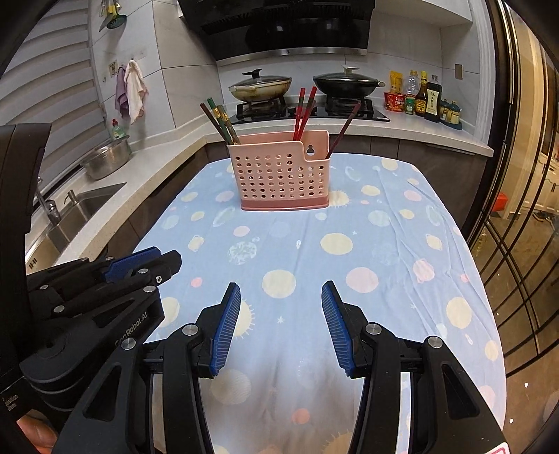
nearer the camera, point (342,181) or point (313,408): point (313,408)
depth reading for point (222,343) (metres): 0.079
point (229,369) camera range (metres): 0.221
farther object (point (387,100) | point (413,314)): point (387,100)
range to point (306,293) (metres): 0.295
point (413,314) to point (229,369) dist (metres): 0.252
